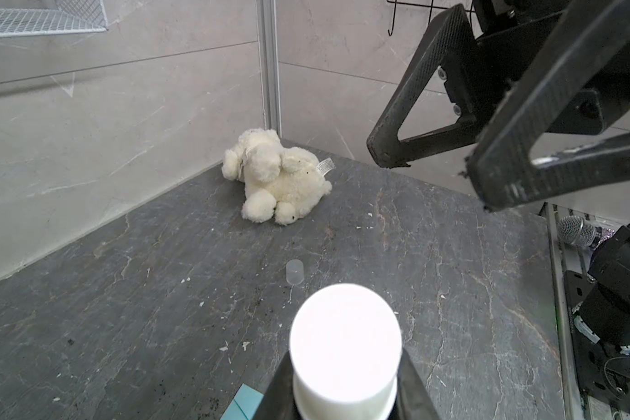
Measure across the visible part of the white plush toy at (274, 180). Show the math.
Real span: about 19.6 cm
Endpoints: (237, 143), (307, 213)
Span in the image = sqrt((307 - 237)^2 + (213 - 143)^2) = 99 px
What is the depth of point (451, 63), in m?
0.15
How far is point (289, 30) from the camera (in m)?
0.77
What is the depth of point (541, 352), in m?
0.39
